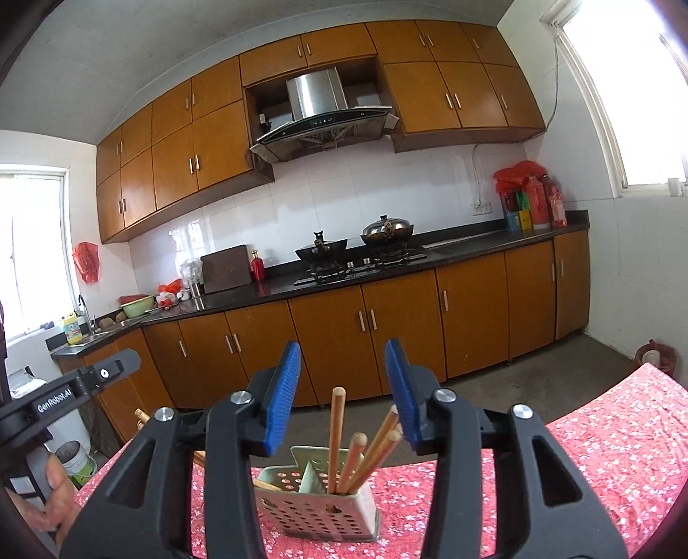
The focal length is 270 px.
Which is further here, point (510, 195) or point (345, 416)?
point (510, 195)

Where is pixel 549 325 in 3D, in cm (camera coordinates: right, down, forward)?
(131.9, 29.5, 130.9)

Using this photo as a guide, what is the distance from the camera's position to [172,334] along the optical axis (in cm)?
145.2

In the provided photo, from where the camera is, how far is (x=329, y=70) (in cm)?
136.9

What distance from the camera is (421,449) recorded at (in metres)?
0.070

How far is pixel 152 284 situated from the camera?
2053 mm

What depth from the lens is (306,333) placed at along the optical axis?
4.553 feet

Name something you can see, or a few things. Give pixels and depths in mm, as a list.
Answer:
- perforated chopstick holder (316,503): 189 mm

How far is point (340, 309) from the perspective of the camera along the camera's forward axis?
1.355 m

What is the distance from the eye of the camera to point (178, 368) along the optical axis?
1499mm

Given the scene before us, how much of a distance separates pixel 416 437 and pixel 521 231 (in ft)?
6.186

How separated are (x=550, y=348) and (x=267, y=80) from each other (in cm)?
264.6

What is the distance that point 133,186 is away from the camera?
4.939 feet

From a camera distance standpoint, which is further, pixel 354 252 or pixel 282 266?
pixel 282 266

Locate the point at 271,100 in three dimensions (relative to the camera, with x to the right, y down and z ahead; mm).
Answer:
(-545, -1355, 1625)

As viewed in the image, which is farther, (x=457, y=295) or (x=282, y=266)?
(x=282, y=266)

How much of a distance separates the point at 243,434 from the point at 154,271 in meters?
2.625

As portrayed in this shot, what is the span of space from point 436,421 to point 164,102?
2.423 m
